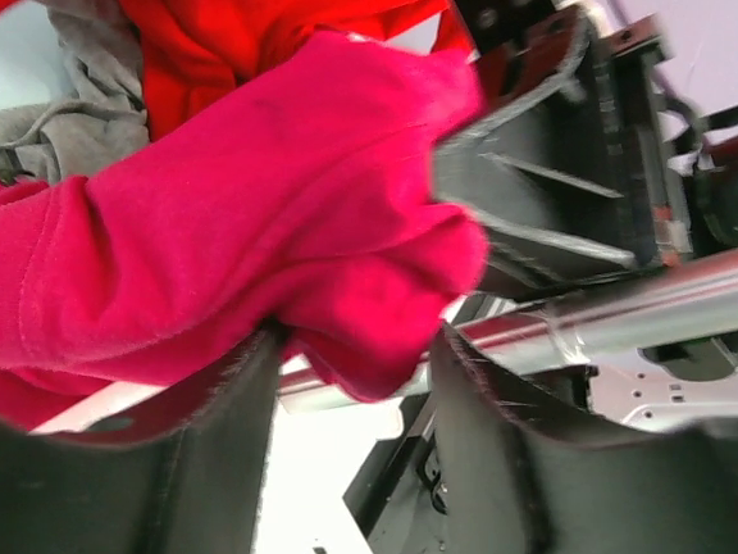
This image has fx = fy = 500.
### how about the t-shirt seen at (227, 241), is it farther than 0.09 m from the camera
Yes.

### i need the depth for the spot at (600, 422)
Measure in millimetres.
It's 74 mm away.

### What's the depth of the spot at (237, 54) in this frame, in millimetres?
Looks like 354 mm.

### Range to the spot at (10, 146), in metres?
I'd estimate 0.281 m.

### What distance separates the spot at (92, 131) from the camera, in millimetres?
Roughly 300 mm.

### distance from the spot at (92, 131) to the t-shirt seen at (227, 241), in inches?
It's about 9.3 in.

